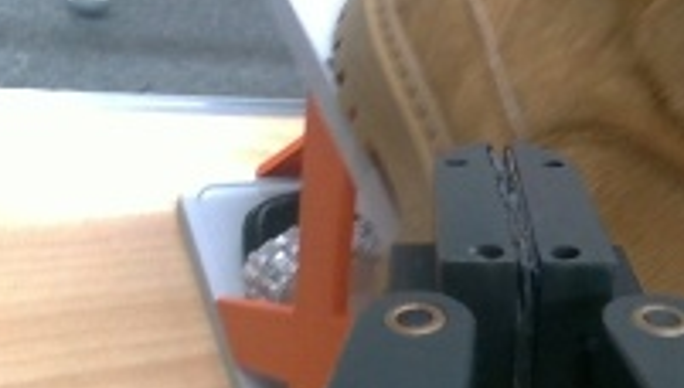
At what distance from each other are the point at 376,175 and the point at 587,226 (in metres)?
0.153

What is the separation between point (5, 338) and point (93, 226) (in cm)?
7.4

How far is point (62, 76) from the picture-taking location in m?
1.346

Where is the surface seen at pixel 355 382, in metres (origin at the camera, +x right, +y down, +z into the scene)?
(0.001, 0.017, 0.067)

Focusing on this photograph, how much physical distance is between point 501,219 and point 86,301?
31.4cm

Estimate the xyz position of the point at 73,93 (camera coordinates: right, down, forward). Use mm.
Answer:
(-445, -168, 1327)

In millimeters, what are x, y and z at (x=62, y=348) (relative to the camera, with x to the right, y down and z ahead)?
(-124, 70, 351)

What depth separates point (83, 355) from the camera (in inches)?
13.85

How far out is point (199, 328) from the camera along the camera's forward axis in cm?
38.0

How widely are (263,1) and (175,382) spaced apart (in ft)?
4.725

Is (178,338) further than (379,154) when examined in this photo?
Yes

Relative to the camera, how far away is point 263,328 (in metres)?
0.327

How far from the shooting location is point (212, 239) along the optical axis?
404 millimetres

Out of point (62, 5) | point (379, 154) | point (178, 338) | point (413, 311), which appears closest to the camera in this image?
point (413, 311)

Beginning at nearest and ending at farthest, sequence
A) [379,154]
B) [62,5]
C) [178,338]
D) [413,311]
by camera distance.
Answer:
[413,311]
[379,154]
[178,338]
[62,5]

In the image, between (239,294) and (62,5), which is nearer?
(239,294)

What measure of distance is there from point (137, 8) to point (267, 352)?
4.364 ft

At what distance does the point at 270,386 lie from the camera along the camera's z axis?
0.359m

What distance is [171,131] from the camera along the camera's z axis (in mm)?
461

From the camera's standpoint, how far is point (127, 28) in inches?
58.34

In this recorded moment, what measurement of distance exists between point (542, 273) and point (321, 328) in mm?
205

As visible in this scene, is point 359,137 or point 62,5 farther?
point 62,5

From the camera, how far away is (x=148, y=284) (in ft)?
1.270
